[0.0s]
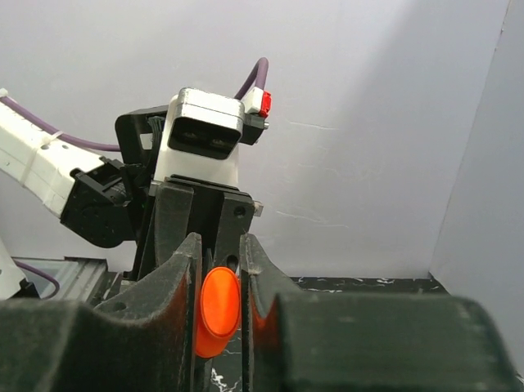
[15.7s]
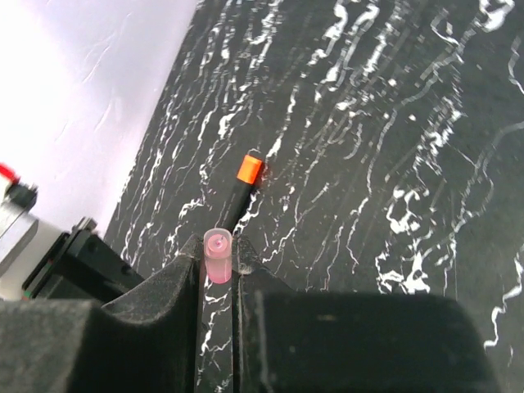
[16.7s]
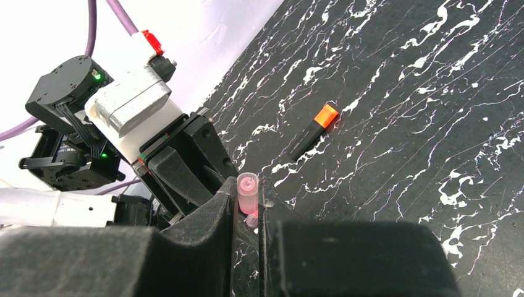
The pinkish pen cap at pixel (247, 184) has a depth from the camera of 12.7cm.
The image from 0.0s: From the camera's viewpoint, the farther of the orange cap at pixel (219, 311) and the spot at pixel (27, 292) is the spot at pixel (27, 292).
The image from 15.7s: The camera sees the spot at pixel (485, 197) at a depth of 28.4cm.
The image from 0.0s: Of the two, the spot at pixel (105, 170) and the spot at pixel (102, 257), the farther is the spot at pixel (102, 257).
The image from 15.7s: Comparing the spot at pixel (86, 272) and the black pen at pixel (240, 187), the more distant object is the black pen at pixel (240, 187).
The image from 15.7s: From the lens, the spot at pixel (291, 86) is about 46.5cm away.
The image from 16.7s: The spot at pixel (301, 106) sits 49.1cm from the camera.
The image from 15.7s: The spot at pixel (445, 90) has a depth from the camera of 32.8cm.
